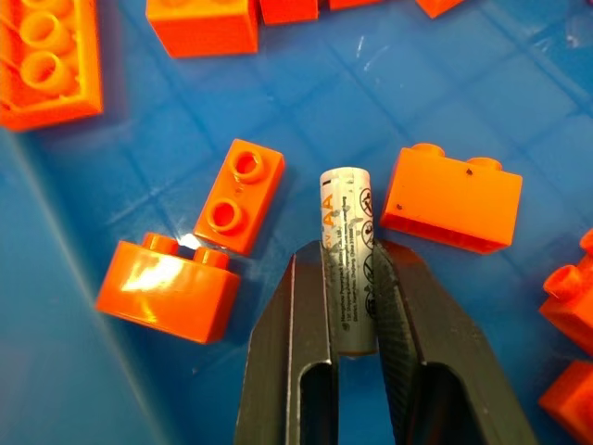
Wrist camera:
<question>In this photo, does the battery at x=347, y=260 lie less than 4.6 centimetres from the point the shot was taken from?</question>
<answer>no</answer>
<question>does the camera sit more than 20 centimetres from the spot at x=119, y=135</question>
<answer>no</answer>
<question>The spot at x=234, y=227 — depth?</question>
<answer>approximately 10.2 centimetres</answer>
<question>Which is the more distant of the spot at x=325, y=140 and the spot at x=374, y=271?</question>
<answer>the spot at x=325, y=140</answer>
